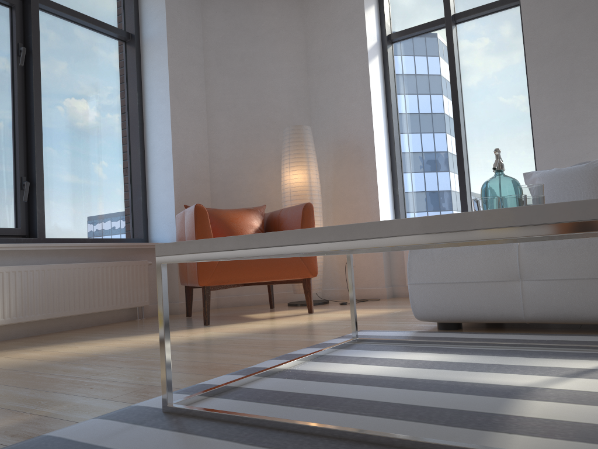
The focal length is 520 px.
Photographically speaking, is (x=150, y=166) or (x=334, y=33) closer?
(x=150, y=166)

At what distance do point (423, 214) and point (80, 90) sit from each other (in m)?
3.17

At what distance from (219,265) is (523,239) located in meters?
2.03

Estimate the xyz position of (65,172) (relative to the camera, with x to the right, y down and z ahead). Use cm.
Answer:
(-183, -41, 406)

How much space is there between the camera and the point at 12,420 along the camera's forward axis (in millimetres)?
1394

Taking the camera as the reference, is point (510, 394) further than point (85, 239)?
No

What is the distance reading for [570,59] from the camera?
12.5 ft

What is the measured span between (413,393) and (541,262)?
114cm

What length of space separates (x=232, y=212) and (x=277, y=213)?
1.25 ft

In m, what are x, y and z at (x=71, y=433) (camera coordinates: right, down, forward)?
(-0.53, 0.48, 1.20)

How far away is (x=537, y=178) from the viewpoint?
117 inches

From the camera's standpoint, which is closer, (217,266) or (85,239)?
(217,266)

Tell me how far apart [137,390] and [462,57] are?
13.7 ft

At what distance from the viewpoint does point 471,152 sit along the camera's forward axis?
4.63 m

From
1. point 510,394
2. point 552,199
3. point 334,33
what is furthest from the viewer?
point 334,33

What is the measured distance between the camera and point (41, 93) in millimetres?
3813

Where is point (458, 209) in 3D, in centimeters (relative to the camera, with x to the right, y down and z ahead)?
(144, -13, 468)

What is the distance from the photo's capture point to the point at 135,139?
4.58m

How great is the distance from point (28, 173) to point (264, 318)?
6.66 feet

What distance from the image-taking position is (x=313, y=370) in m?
1.72

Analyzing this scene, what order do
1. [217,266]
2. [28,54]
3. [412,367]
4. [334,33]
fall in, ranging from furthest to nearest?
[334,33]
[28,54]
[217,266]
[412,367]

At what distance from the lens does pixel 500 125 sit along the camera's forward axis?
4.50 metres

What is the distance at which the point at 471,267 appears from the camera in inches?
92.3
